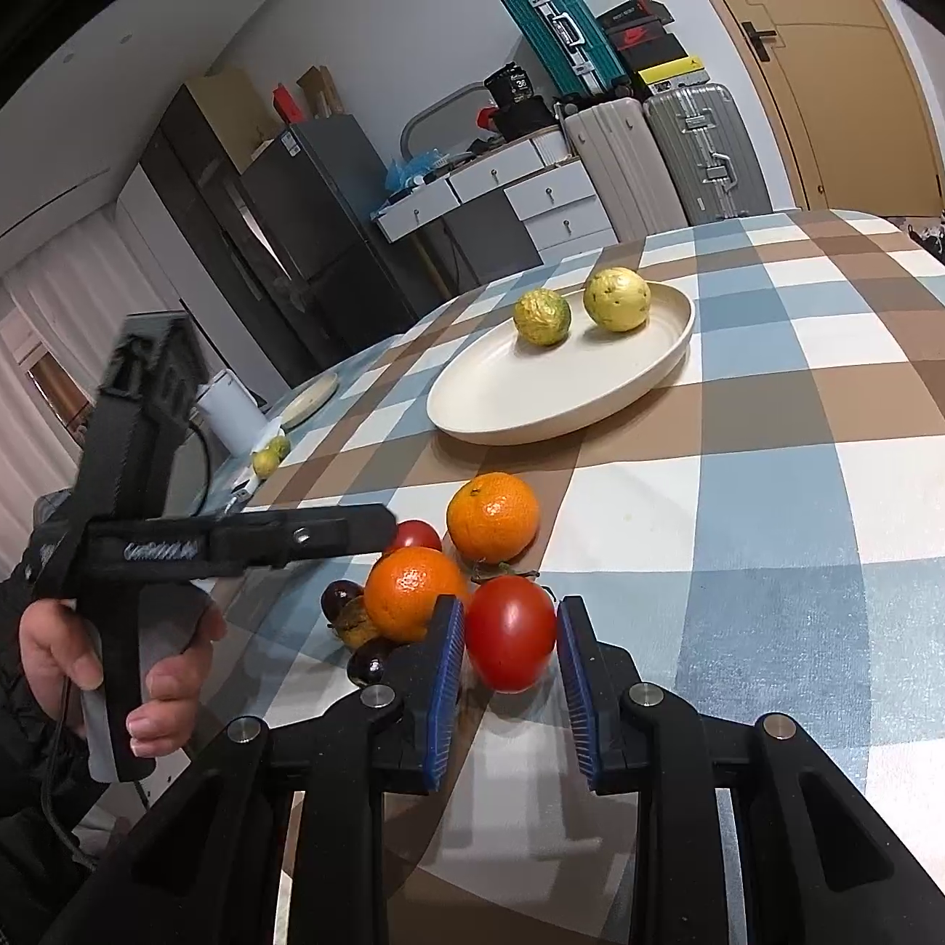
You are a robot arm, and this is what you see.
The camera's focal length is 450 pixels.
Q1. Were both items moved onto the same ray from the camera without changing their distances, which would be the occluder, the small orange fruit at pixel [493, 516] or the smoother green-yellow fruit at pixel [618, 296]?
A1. the small orange fruit

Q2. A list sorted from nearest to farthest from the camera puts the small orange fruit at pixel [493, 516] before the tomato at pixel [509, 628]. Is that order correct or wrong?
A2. wrong

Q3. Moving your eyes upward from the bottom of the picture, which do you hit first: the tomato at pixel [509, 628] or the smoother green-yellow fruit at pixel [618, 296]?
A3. the tomato

